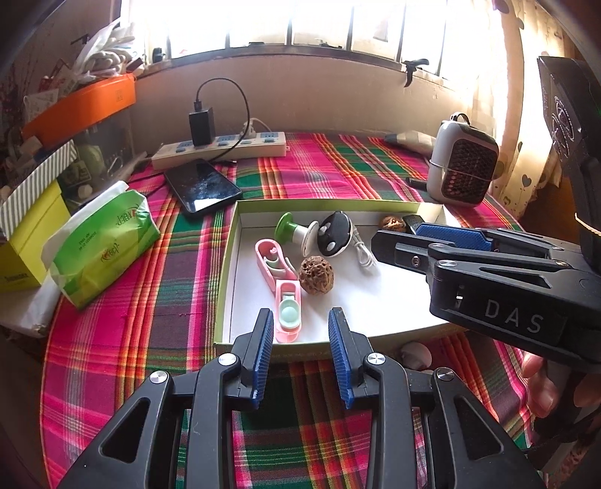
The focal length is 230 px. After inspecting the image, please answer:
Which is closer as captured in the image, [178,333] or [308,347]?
[308,347]

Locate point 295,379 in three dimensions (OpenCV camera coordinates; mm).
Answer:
(-4, 84, 143)

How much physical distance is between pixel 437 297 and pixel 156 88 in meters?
0.616

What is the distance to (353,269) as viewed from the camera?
211 millimetres

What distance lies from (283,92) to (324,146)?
0.178m

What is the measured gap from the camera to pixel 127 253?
0.186 metres

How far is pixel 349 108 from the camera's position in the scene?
0.482m

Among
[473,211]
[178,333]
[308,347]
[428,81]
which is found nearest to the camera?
[308,347]

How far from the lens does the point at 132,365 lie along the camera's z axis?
0.133m

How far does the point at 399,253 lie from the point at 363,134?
52.2 centimetres

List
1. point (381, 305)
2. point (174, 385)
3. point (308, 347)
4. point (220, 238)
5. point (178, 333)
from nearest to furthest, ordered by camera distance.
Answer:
point (174, 385), point (308, 347), point (178, 333), point (381, 305), point (220, 238)

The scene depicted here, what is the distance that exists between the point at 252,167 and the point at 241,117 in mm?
224

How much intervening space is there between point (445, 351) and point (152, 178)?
47.5 cm

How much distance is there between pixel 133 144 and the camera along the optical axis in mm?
406

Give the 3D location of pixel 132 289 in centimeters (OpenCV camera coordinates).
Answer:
(-16.4, 3.3, 18.1)

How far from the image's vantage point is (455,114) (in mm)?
258

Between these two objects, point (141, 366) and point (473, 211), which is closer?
point (141, 366)

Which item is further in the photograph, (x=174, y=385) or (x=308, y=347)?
(x=308, y=347)

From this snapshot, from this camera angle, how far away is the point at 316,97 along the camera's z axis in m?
0.452

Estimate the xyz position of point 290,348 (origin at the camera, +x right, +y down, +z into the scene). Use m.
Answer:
(-0.006, 0.054, 0.128)

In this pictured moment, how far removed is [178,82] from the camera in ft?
1.179

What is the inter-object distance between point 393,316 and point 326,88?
515 millimetres

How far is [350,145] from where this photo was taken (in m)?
0.453
